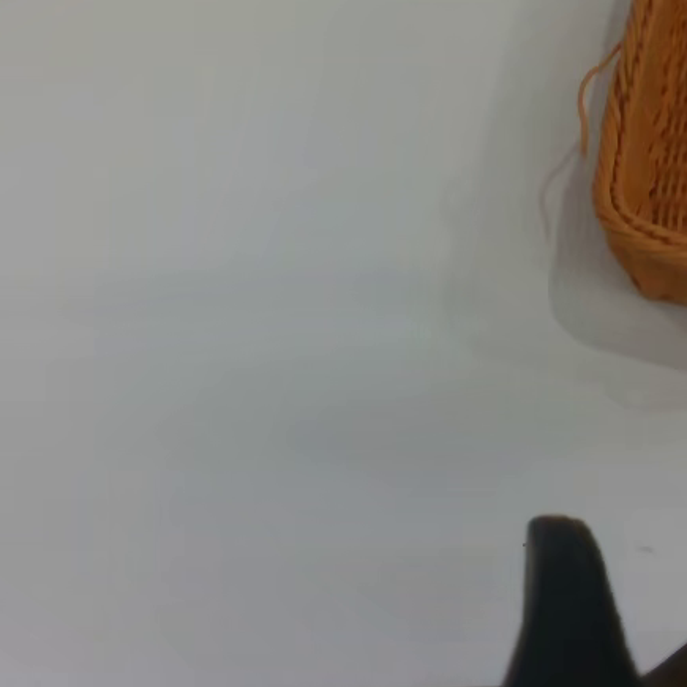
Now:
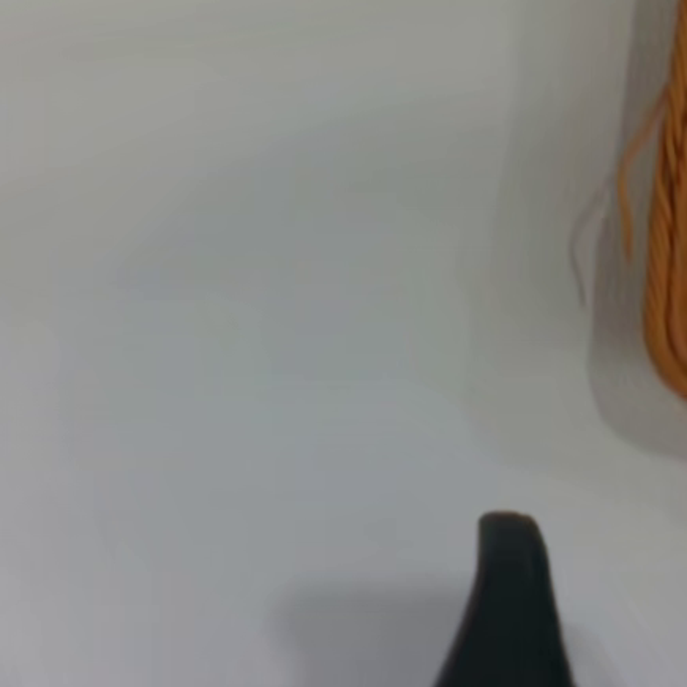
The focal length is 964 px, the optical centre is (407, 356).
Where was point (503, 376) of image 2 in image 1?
[476, 286]
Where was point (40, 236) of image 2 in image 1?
[94, 151]
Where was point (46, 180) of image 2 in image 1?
[106, 112]
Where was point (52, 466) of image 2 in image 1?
[76, 324]
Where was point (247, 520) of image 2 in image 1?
[241, 380]
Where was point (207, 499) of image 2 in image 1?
[209, 361]
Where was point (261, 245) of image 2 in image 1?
[280, 173]
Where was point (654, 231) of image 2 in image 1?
[606, 130]
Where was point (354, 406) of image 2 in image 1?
[346, 299]
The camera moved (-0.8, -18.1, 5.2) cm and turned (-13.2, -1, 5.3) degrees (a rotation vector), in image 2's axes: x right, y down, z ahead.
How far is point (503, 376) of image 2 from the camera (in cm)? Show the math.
In image 1: (476, 286)
Lens distortion: small
Without the rotation = (476, 286) rotated by (13.2, 1, -5.3) degrees = (479, 47)
Shift in y = 47 - 376 = -329 px
Pixels from centre = 47 - 356 = -309 px
Depth = (focal length × move down - pixels from centre × move ahead) / shift = (964 × (-18.1) - (-309) × 5.2) / (-329) = (-17448.4 - (-1606.8)) / (-329) = -15841.6 / (-329) = 48.2 cm
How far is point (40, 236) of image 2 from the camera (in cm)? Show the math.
In image 1: (94, 151)
Lens distortion: small
Without the rotation = (94, 151) rotated by (13.2, 1, -5.3) degrees = (60, -63)
Shift in y = -63 - 236 = -299 px
Pixels from centre = -63 - 356 = -419 px
Depth = (focal length × move down - pixels from centre × move ahead) / shift = (964 × (-18.1) - (-419) × 5.2) / (-299) = (-17448.4 - (-2178.8)) / (-299) = -15269.6 / (-299) = 51.1 cm
